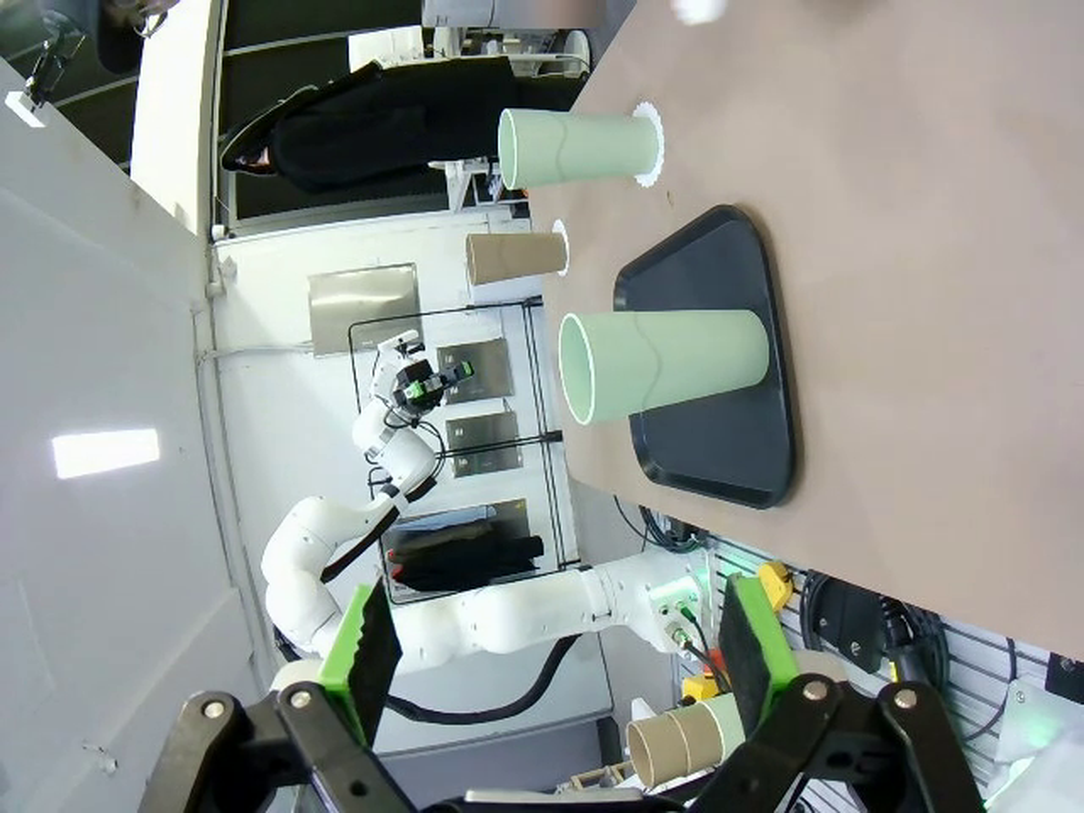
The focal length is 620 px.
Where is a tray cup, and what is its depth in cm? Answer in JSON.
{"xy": [668, 363], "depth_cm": 45.0}
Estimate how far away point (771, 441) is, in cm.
49.7
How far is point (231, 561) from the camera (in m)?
3.786
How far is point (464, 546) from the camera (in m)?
3.792
